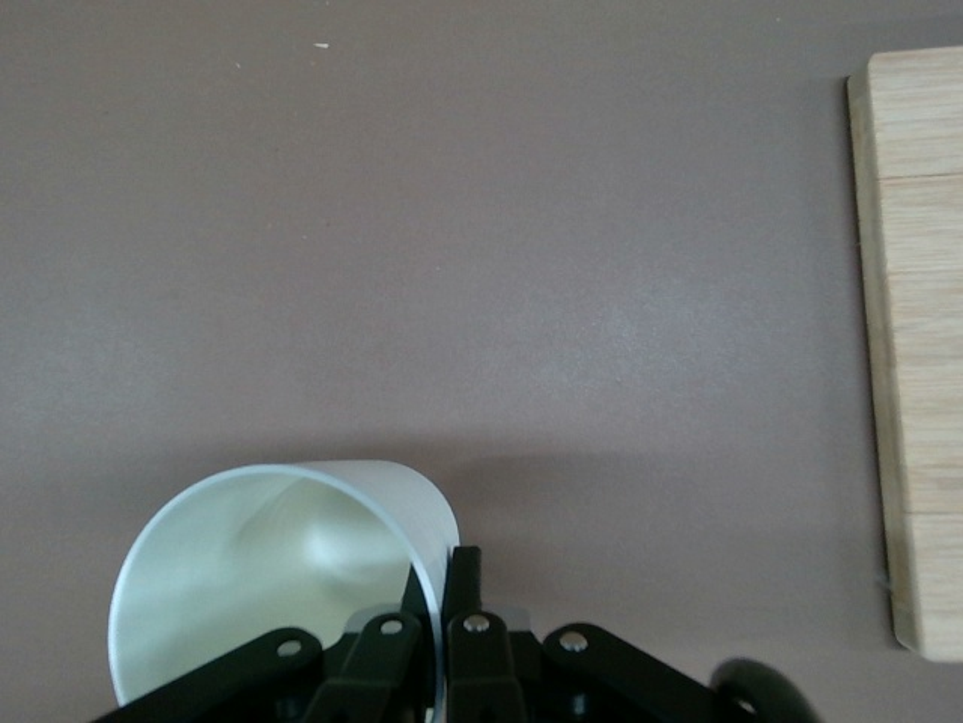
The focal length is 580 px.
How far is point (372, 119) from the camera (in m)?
0.258
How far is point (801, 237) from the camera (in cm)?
24.5
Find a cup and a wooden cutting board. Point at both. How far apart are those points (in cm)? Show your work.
Cup: pixel (258, 579), depth ≈ 17.9 cm
Wooden cutting board: pixel (918, 347), depth ≈ 22.4 cm
Difference in the image plane ≈ 25.0 cm
Depth difference = 22.4 - 17.9 = 4.5 cm
Total distance = sqrt(difference in the image plane^2 + depth difference^2) = sqrt(25.0^2 + 4.5^2) = 25.4 cm
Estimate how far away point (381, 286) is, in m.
0.253
